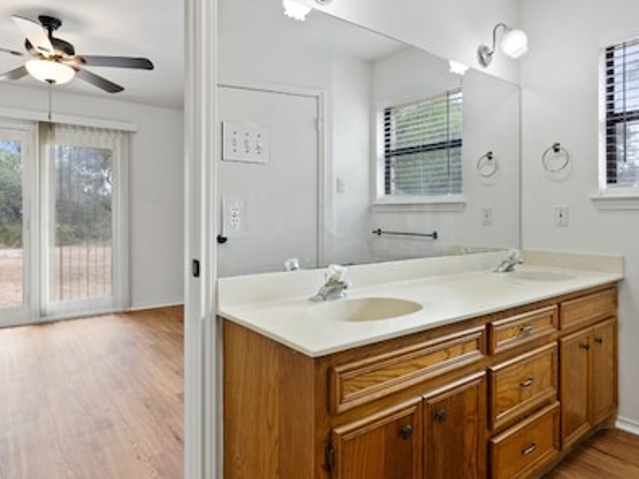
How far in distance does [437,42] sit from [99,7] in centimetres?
217

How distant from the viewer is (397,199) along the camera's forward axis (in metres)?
2.15

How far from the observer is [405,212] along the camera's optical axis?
2175mm

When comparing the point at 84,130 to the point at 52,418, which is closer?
the point at 52,418

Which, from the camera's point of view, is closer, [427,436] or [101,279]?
[427,436]

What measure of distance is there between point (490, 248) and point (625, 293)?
70cm

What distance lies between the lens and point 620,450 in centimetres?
209

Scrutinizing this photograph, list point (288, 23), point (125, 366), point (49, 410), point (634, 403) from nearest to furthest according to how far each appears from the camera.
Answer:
point (288, 23), point (634, 403), point (49, 410), point (125, 366)

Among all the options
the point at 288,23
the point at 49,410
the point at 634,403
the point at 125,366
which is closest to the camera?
the point at 288,23

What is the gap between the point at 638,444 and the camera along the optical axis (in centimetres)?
214

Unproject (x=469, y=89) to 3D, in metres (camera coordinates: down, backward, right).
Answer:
(-0.83, -2.35, 0.83)

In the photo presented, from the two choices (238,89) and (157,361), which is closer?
(238,89)

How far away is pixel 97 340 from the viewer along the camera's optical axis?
4017mm

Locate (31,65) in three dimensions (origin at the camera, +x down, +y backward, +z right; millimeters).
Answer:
(-1179, -3013, -1933)

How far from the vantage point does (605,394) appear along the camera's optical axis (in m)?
2.18

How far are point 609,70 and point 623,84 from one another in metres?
0.11

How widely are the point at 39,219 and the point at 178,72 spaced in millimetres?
2102

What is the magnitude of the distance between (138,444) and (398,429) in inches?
61.9

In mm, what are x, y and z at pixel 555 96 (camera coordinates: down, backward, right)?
(-825, -2431, 1360)

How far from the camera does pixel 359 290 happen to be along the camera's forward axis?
187 centimetres

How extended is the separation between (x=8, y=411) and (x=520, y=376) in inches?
107

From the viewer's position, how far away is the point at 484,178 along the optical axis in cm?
244

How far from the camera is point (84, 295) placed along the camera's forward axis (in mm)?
4942
